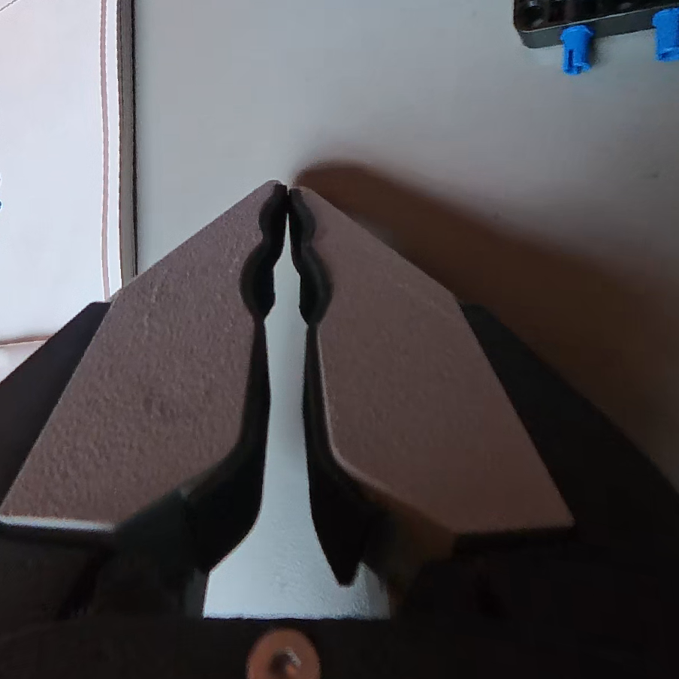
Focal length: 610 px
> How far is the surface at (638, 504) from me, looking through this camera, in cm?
7.3
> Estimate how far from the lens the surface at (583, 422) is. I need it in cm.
8.2
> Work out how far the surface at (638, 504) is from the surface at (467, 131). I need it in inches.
3.4
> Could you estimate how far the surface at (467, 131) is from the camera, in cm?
13.2
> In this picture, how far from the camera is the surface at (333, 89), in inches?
5.8
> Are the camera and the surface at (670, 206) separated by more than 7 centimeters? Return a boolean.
True
